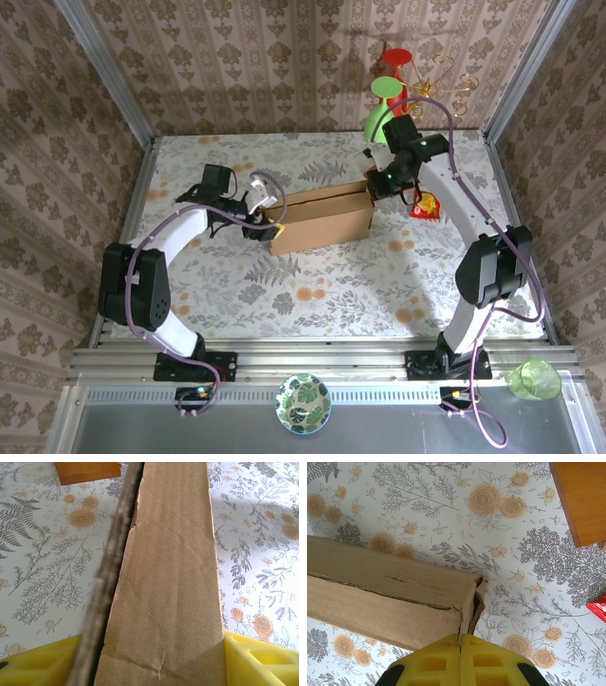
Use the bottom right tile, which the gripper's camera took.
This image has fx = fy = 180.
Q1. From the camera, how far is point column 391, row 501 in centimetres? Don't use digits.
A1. twenty-nine centimetres

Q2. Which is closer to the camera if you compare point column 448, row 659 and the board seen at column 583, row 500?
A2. point column 448, row 659

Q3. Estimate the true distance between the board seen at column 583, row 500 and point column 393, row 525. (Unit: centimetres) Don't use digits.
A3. twenty-seven centimetres

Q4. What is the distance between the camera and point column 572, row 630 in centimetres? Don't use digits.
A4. twenty-five centimetres

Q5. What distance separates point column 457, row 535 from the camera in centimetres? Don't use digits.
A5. twenty-seven centimetres

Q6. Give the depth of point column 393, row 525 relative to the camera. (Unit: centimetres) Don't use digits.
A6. twenty-nine centimetres

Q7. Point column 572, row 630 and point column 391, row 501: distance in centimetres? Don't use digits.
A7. thirty-three centimetres

